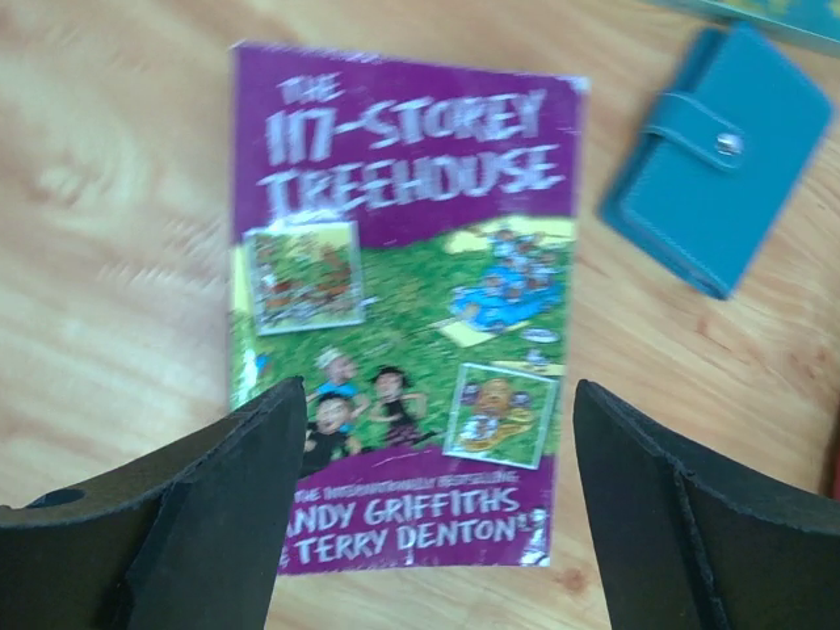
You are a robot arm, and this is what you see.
**Question:** Does this frame include the purple book?
**Answer:** Yes.

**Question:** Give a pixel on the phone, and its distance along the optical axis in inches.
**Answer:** No phone visible.

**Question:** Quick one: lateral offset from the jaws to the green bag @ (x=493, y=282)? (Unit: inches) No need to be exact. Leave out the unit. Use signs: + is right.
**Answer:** Not in this picture.

**Question:** At which pixel can you see the blue wallet, and how far away, in inches?
**Answer:** (x=719, y=158), 10in

